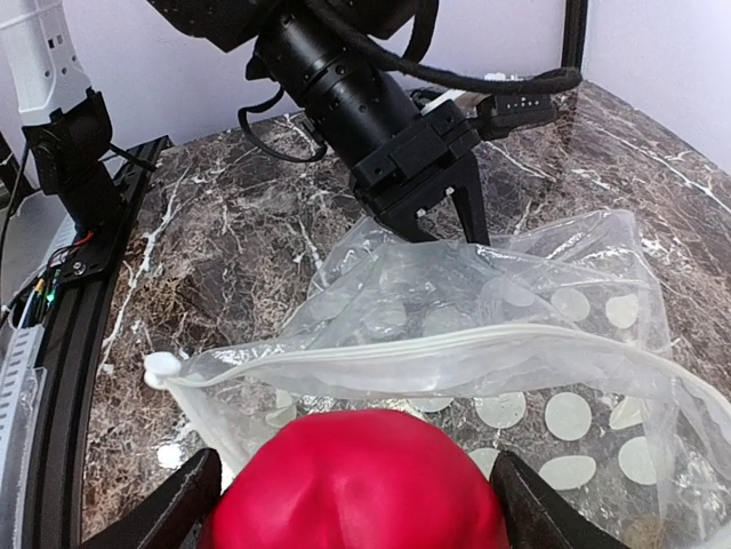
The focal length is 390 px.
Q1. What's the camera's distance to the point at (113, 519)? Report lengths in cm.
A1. 17.0 centimeters from the camera.

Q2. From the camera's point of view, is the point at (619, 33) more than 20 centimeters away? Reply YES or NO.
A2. YES

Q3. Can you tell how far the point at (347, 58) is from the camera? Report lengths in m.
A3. Estimated at 0.195 meters.

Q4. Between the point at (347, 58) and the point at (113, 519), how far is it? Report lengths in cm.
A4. My estimate is 30.0 centimeters.

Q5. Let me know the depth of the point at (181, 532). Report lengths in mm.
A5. The depth is 67 millimeters.

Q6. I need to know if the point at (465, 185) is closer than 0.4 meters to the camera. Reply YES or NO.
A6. YES

